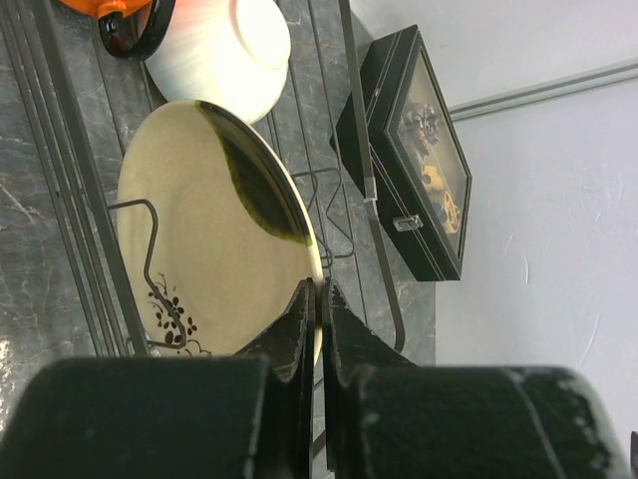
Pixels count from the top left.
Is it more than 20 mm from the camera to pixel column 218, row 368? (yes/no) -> Yes.
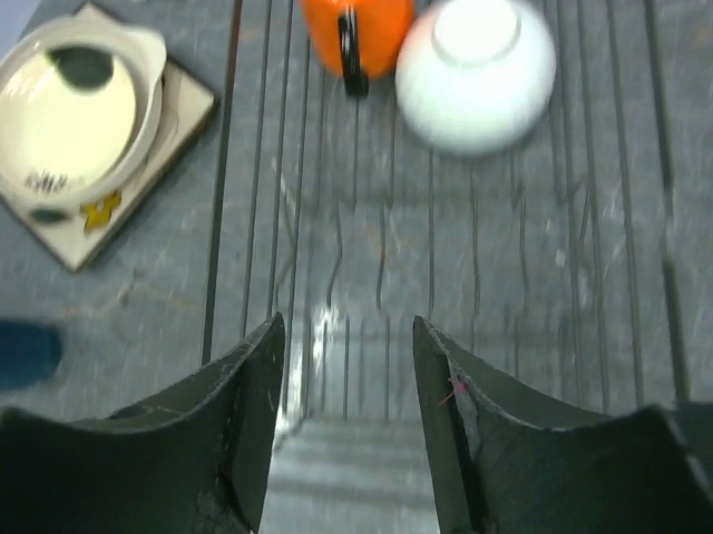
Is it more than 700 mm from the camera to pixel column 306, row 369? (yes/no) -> No.
